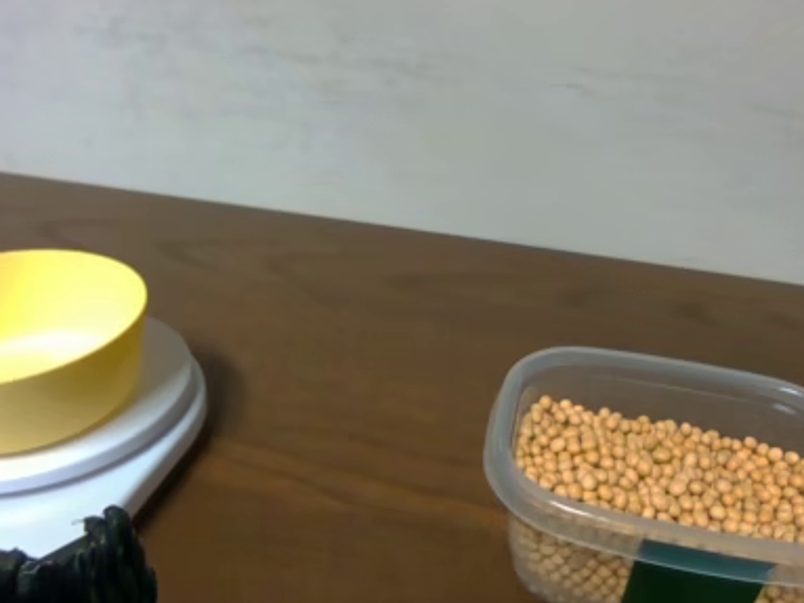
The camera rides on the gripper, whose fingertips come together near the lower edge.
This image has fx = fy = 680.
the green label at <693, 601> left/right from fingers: Right by 3.2 in
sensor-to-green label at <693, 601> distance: 10.2 in
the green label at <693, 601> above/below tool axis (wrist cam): Down by 5.0 in
